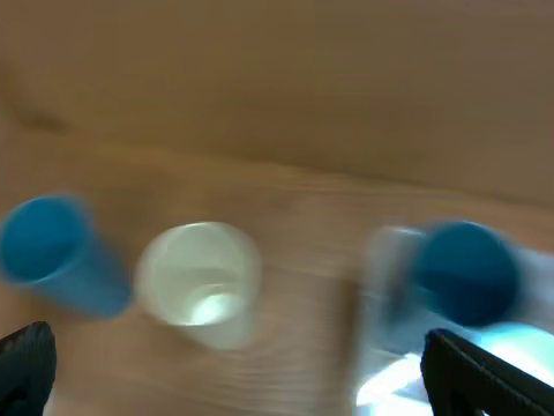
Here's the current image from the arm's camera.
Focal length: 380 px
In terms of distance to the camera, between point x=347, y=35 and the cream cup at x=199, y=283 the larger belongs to the cream cup at x=199, y=283.
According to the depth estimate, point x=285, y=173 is 57 cm from the camera.
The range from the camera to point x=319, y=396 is 41 cm.
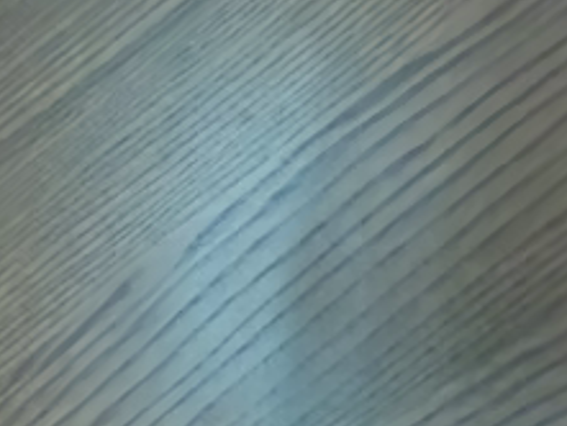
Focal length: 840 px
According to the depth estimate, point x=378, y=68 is 37 cm from the camera.
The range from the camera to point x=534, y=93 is 37 cm.
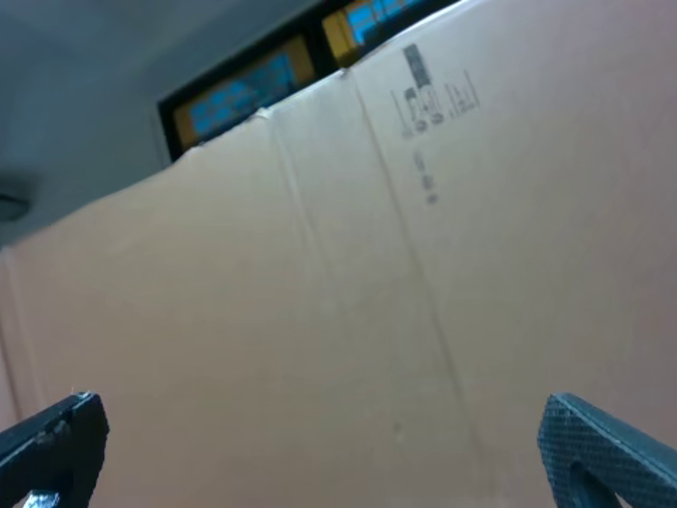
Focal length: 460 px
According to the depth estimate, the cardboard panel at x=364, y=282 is 66 cm from the camera.
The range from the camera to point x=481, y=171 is 60 cm.
